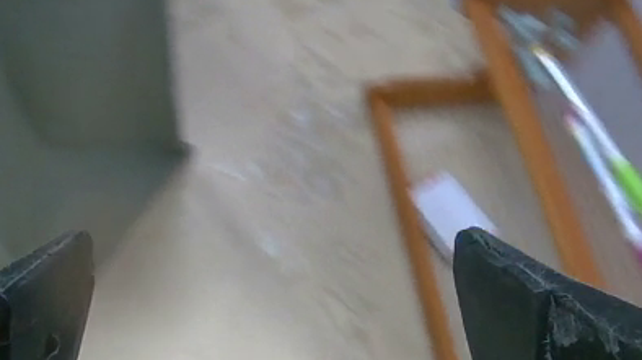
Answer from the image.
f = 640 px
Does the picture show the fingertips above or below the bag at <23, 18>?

Below.

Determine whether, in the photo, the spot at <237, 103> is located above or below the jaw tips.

Above.

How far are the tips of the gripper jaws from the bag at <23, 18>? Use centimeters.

Roughly 25.2 centimeters.

